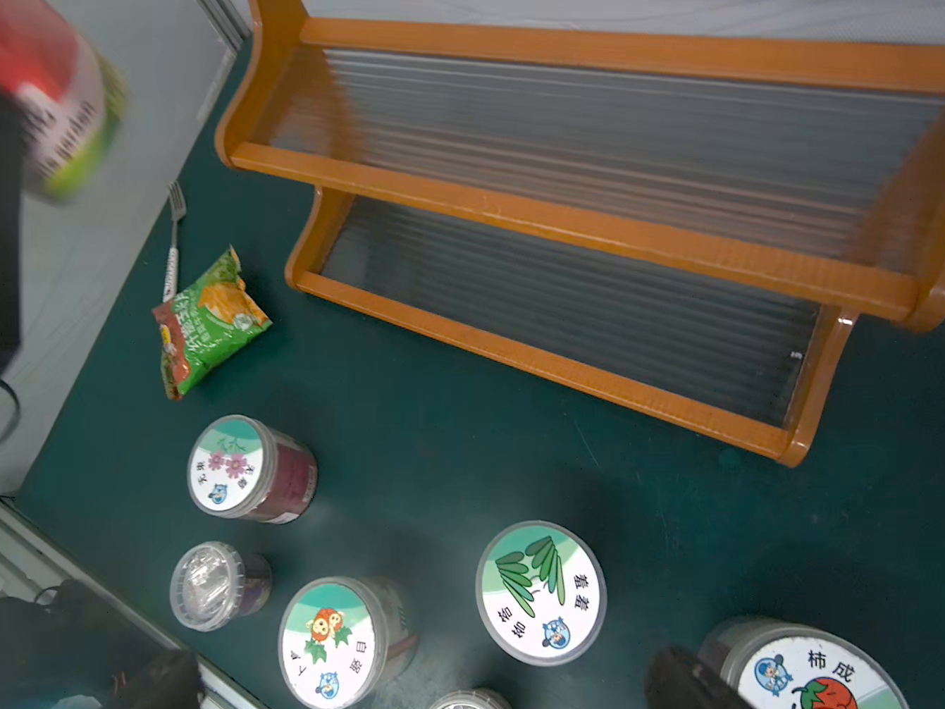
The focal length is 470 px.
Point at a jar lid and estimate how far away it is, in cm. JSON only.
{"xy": [538, 574], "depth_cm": 31.5}
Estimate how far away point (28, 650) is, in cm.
38.9
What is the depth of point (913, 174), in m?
0.25
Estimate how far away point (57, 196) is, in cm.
16.1
